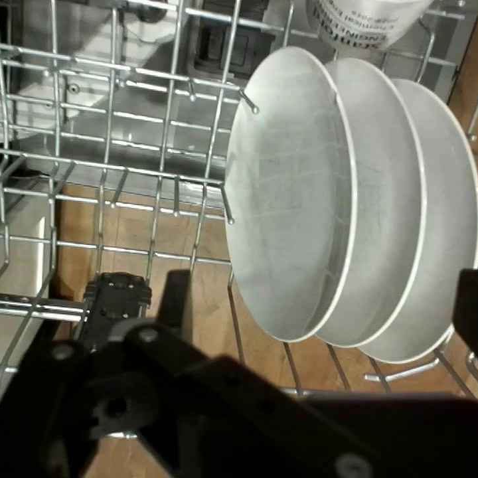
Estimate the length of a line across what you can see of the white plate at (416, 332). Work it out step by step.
Real size ~ 15.8 cm
Edges: (412, 360), (445, 104)
Apparent size = sqrt((445 - 412)**2 + (360 - 104)**2) = 258 px
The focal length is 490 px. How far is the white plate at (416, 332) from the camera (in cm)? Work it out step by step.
Depth = focal length * real size / apparent size = 490 * 15.8 / 258 = 30.0 cm
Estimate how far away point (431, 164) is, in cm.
29.1
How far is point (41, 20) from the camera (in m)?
0.406
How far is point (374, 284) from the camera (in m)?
0.304
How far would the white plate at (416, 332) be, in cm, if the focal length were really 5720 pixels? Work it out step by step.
Depth = focal length * real size / apparent size = 5720 * 15.8 / 258 = 350.3 cm
